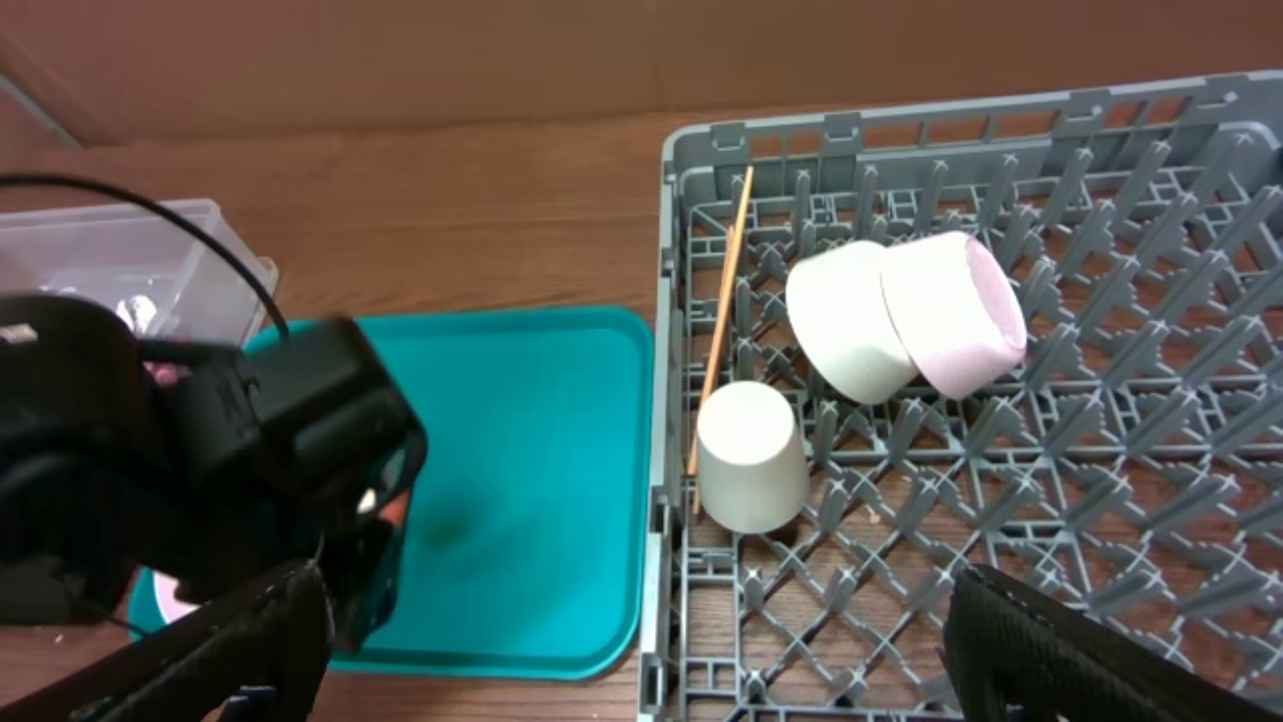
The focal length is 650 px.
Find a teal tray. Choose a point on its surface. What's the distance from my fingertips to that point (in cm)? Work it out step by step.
Where the fingertips would meet: pixel (634, 597), depth ≈ 9.5 cm
Teal tray: pixel (524, 382), depth ≈ 57.2 cm
Forward = object depth - fingertip depth = 57.2 - 9.5 = 47.7 cm
Right of the fingertips ≈ -9.8 cm
Down from the fingertips ≈ -1.4 cm
Total distance = √(forward² + right² + down²) = √(47.7² + (-9.8)² + (-1.4)²) = 48.7 cm
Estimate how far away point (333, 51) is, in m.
0.727
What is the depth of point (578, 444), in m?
0.532
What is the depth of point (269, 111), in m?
0.817
